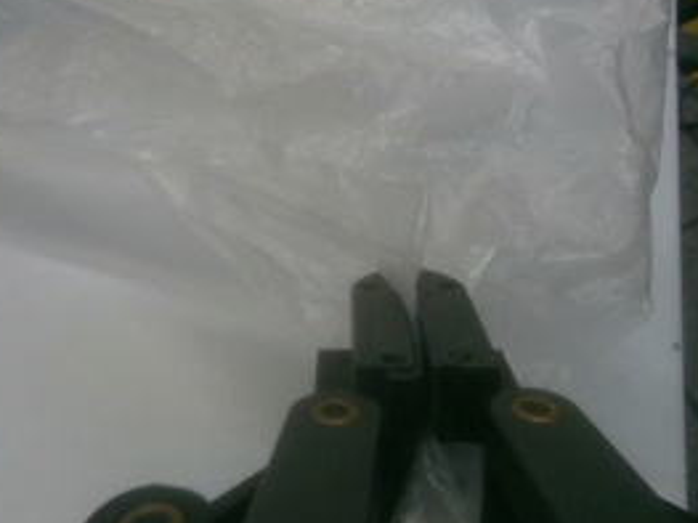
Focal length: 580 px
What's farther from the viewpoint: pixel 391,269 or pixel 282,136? pixel 282,136
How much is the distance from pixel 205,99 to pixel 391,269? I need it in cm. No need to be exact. 10 centimeters
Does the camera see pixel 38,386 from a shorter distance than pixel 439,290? no
